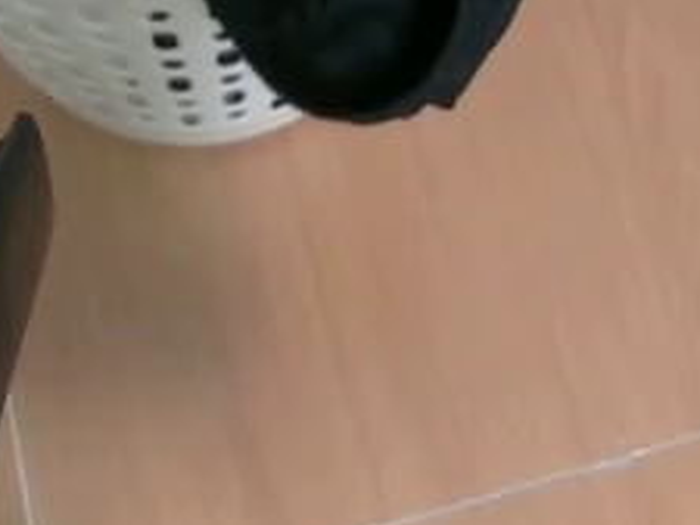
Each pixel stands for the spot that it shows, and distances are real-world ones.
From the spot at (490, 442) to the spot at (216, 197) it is 26.6 cm.
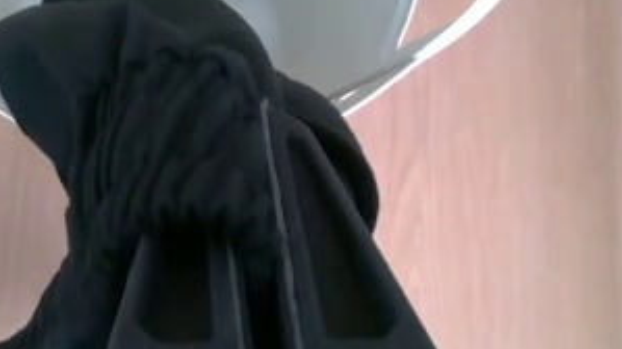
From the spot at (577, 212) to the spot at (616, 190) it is 6.4 cm.
